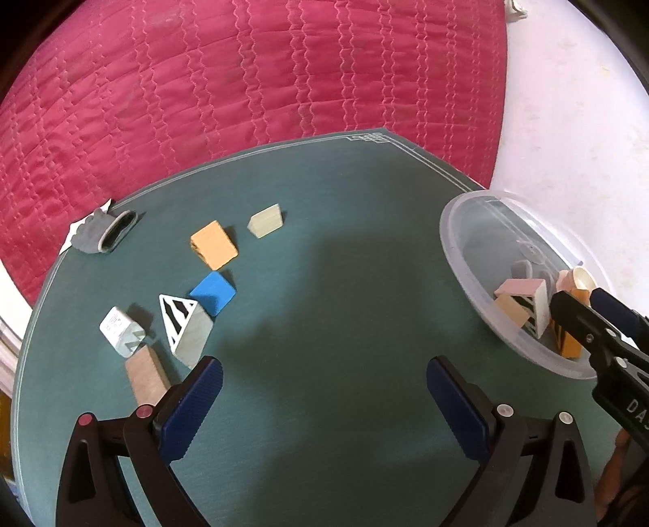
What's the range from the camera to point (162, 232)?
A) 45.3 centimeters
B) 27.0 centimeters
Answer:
B
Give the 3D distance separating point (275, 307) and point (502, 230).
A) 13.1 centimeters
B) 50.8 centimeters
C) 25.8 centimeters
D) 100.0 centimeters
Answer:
C
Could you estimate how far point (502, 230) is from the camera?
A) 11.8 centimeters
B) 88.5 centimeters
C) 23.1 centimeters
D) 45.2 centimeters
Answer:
C
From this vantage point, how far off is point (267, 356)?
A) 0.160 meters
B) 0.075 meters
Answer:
A
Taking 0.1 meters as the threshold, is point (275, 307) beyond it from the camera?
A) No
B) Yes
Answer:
B
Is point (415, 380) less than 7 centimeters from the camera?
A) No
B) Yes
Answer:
A
